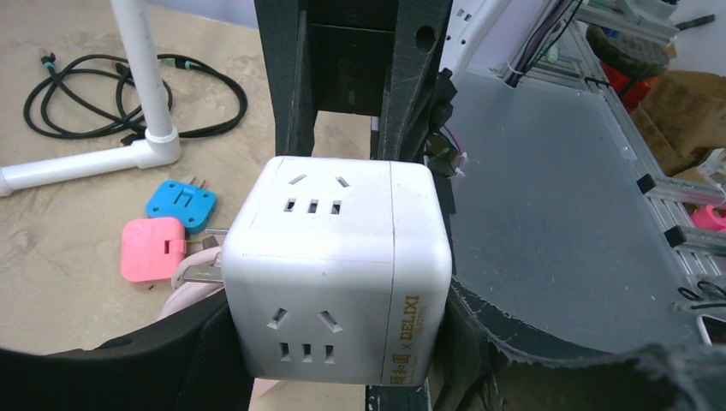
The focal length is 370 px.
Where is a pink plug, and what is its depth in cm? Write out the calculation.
Location: (152, 237)
Opposite edges: (153, 218), (153, 280)
Apparent size = 280 − 218 = 62 px
Physical size ≈ 6.4 cm
Depth = focal length × physical size ÷ apparent size = 370 × 6.4 ÷ 62 = 38.2 cm
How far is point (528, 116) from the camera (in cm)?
71.7
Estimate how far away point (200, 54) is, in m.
0.589
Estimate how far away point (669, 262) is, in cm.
58.0
